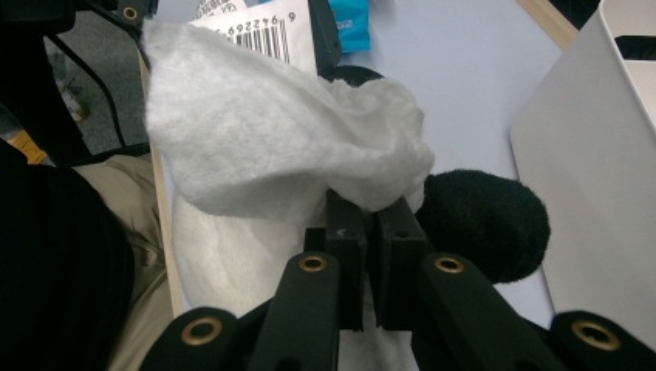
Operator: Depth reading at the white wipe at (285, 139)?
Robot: 0.08 meters
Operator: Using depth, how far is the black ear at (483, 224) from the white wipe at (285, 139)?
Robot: 0.06 meters
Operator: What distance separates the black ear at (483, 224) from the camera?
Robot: 0.10 meters
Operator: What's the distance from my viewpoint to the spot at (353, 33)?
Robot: 0.37 meters
